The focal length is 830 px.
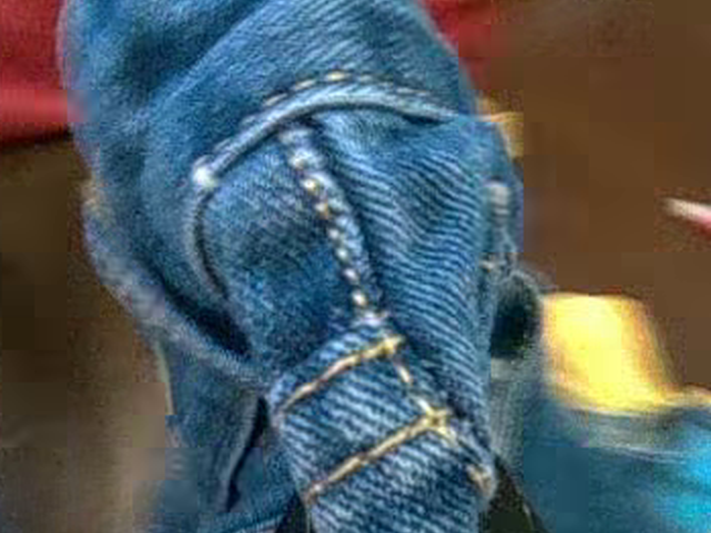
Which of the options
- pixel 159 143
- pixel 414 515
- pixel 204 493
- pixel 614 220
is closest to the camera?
pixel 414 515

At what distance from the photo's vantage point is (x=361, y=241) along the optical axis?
76 mm

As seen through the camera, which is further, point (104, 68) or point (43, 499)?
point (43, 499)

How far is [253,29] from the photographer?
94 millimetres

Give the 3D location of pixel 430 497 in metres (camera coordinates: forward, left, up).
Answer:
(0.067, -0.006, -0.019)

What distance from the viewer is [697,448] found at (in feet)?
1.191

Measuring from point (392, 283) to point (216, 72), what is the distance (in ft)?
0.115

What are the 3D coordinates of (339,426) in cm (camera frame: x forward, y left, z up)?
(7.0, 0.1, -1.4)

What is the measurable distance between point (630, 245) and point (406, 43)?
1.252 feet

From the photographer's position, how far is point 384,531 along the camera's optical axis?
0.219 feet

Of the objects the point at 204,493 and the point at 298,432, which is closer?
the point at 298,432

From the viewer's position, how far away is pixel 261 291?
7.9cm

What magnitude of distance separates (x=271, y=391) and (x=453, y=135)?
35 millimetres

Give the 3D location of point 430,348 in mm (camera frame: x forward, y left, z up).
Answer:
(73, -7, -7)

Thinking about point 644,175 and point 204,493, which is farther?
point 644,175

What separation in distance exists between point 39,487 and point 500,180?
0.286 metres

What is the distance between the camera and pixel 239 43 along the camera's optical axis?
0.307 ft

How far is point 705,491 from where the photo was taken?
1.159 ft

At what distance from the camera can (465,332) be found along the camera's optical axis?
0.249 feet

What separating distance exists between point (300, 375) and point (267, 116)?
28 millimetres

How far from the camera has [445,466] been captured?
0.224 ft

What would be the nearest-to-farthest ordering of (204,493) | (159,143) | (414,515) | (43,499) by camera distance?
(414,515) → (159,143) → (204,493) → (43,499)

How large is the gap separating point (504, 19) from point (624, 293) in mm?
210
